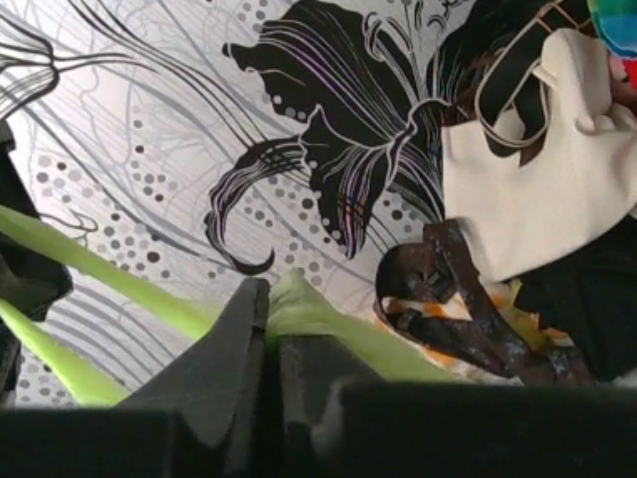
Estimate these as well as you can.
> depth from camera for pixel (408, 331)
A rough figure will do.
About 823 mm from the camera.
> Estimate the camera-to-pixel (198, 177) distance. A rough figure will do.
Estimated at 791 mm.
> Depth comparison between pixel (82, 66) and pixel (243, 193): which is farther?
Looks like pixel (243, 193).
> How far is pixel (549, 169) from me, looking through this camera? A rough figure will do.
About 715 mm from the camera.
